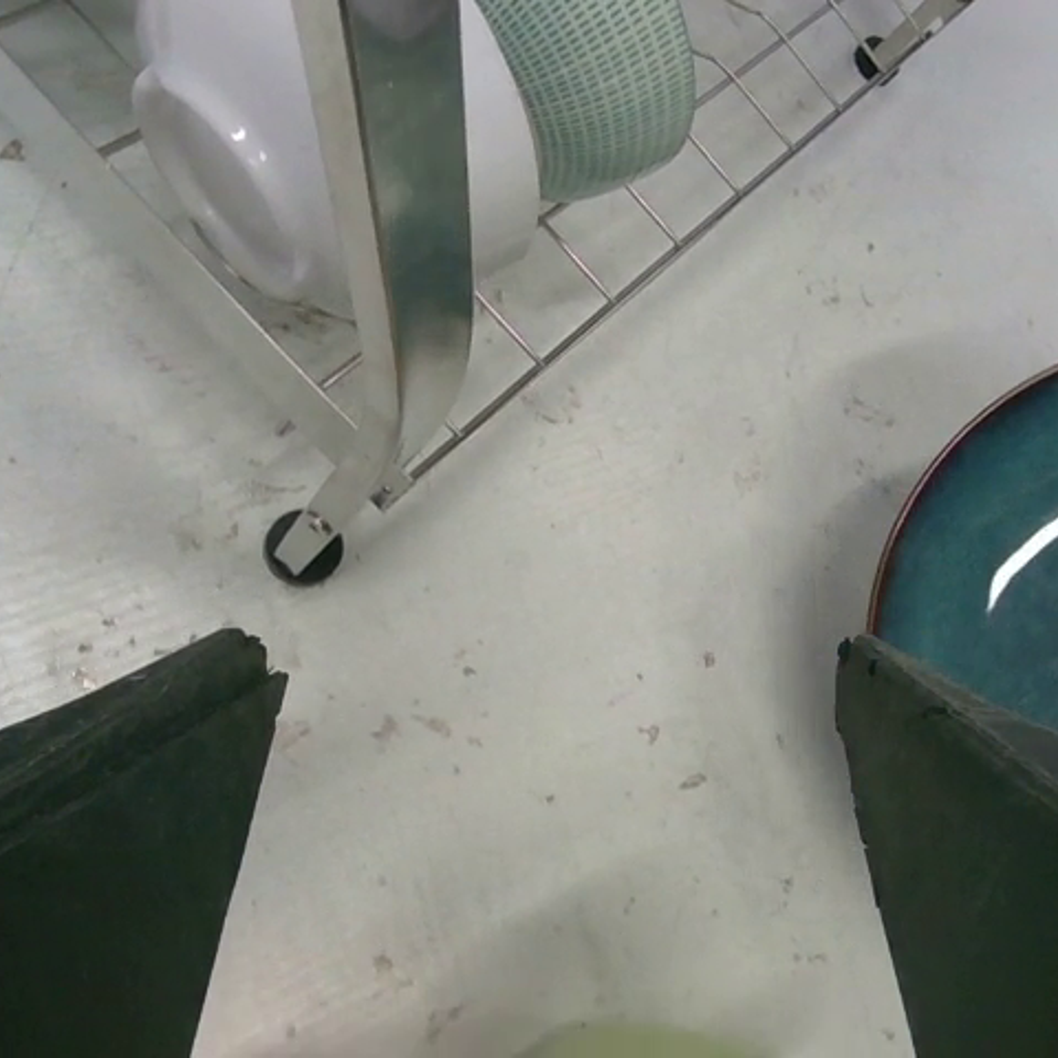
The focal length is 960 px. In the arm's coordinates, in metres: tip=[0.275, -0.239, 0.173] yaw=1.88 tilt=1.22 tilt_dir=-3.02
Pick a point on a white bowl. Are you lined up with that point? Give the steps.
White bowl: at (219, 89)
Where the gripper would land if it went straight down: (320, 729)
Gap right in the picture ~ -0.057 m
Gap up in the picture ~ 0.121 m
Picture right, in the arm's axes = (cos(yaw), sin(yaw)) = (cos(1.88), sin(1.88)) = (-0.304, 0.953)
Picture up, in the arm's axes = (-sin(yaw), cos(yaw)) = (-0.953, -0.304)
Move = gap right * picture right + gap up * picture up = -0.057 * (-0.304, 0.953) + 0.121 * (-0.953, -0.304) = (-0.098, -0.091) m
New position = tip + move = (0.275, -0.239) + (-0.098, -0.091) = (0.177, -0.330) m
Distance to move = sqrt((-0.098)**2 + (-0.091)**2) = 0.134 m
Lined up (within 0.02 m)? 0.134 >= 0.02, so no
